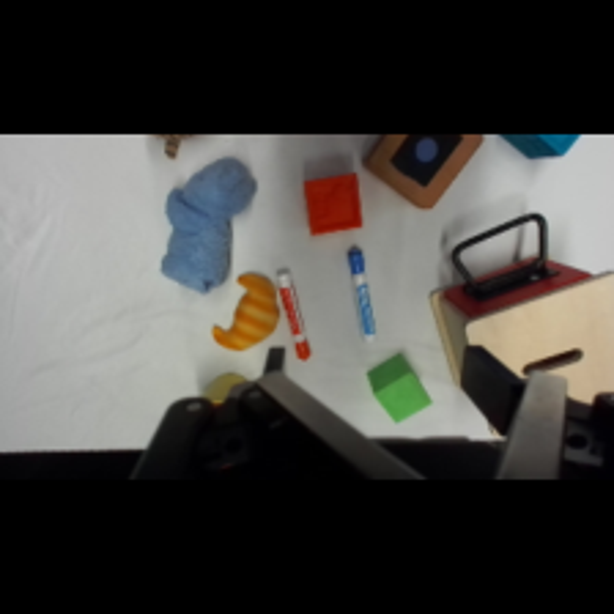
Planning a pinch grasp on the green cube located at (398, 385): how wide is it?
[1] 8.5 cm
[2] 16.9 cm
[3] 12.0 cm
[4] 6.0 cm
4
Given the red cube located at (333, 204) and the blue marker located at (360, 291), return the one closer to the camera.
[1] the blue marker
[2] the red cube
2
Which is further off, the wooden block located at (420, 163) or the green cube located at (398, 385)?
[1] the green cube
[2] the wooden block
1
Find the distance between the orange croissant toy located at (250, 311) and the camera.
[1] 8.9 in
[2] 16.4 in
2
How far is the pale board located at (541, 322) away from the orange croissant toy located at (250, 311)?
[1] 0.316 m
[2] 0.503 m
1
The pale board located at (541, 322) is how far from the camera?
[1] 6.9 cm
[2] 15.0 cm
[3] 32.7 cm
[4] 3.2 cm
3
